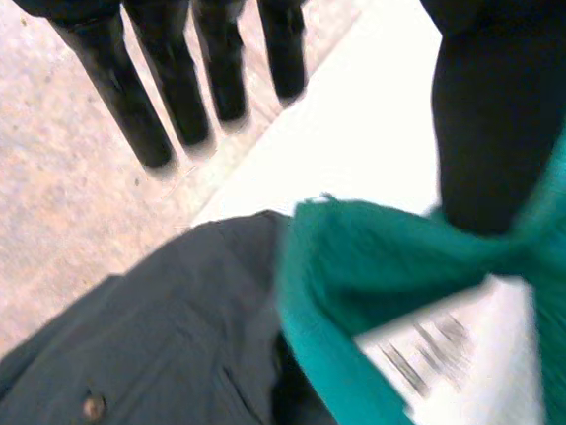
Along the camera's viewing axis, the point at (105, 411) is 22.1 centimeters out.
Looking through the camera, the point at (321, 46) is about 61.9 centimeters away.
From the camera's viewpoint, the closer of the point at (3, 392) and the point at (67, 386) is the point at (67, 386).
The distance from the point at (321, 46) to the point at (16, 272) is 55.1 centimeters.
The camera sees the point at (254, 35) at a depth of 57.5 centimeters.
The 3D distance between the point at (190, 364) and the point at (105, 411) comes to 6.0 centimeters.
